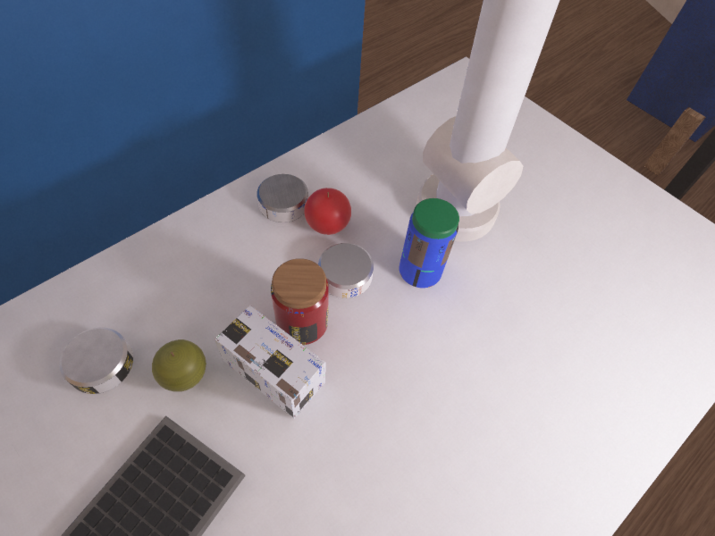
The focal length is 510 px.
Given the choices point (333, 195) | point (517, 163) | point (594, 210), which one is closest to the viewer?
point (517, 163)

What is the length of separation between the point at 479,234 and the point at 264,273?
1.174ft

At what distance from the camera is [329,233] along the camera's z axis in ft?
2.696

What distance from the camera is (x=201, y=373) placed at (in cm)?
66.9

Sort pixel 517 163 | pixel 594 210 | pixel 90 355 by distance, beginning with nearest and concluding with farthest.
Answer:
pixel 90 355 < pixel 517 163 < pixel 594 210

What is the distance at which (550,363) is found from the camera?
0.744 meters

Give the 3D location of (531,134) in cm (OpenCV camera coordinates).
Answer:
(34.5, -26.5, 101.3)

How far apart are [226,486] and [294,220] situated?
423 mm

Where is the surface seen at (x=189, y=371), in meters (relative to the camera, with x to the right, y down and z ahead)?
(-0.214, 0.132, 0.652)

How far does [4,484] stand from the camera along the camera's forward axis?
2.020ft

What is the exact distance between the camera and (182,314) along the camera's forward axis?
2.473ft

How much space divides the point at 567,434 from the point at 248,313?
1.506ft

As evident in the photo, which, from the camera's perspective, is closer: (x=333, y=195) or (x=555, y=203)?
(x=333, y=195)

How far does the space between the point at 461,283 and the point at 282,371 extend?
0.328 meters

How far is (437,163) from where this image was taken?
784 mm

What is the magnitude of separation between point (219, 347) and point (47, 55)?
64.1 cm

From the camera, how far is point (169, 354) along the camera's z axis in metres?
0.652

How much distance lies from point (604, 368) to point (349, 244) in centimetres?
42.0

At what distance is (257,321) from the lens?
2.214ft

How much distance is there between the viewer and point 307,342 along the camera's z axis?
2.385ft

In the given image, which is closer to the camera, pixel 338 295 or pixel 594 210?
pixel 338 295

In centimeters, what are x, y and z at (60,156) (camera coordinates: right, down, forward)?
(-60.6, -22.7, 104.1)

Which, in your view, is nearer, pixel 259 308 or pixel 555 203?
pixel 259 308
